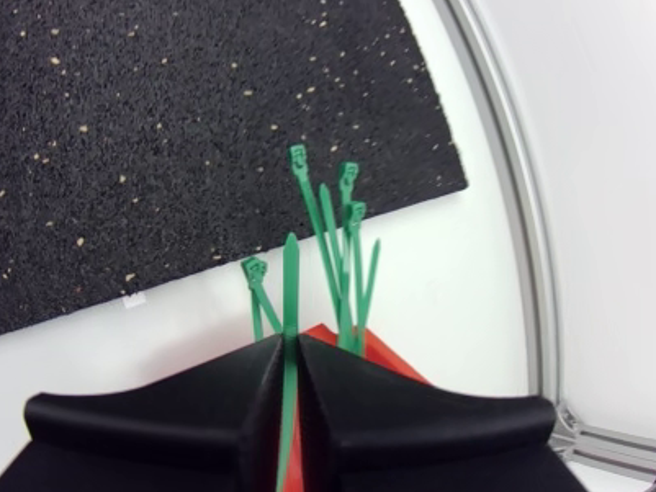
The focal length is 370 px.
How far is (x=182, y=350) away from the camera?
0.735ft

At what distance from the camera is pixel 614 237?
331 mm

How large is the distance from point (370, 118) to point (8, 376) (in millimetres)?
332

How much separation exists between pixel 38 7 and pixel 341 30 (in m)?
0.251

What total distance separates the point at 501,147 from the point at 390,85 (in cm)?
17.1

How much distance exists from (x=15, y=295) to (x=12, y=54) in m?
0.164

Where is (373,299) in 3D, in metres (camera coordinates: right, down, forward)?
(0.038, 0.044, 0.300)

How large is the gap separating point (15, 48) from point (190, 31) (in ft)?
0.431

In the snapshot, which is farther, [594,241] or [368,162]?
[594,241]

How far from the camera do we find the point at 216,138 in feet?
0.759

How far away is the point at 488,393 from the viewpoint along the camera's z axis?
38.1 centimetres

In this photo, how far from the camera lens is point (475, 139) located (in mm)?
384

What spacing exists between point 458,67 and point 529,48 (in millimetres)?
95

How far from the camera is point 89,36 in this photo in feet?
0.611

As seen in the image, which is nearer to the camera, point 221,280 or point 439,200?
point 221,280

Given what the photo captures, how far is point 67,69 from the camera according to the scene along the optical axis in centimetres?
18.0

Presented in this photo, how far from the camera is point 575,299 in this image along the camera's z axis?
393 mm

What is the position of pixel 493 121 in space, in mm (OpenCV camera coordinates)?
(195, -143, 388)

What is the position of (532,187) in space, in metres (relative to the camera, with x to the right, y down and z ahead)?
(0.237, -0.067, 0.380)

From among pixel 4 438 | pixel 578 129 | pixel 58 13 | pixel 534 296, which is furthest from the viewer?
pixel 534 296

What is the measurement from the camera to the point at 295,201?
25.7 centimetres

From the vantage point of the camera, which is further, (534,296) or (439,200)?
(534,296)

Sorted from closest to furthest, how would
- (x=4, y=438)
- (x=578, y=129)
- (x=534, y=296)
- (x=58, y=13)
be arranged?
(x=4, y=438)
(x=58, y=13)
(x=578, y=129)
(x=534, y=296)
